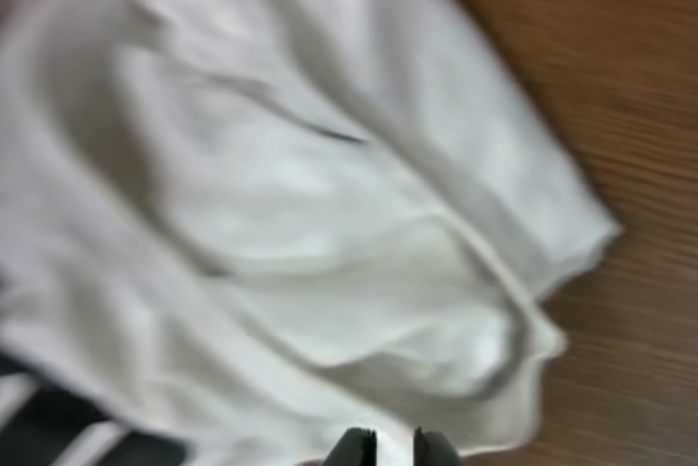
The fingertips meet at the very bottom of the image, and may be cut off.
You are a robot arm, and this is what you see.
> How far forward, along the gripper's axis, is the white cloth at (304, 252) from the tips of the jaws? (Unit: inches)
3.7 in
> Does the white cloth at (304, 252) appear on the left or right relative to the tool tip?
left
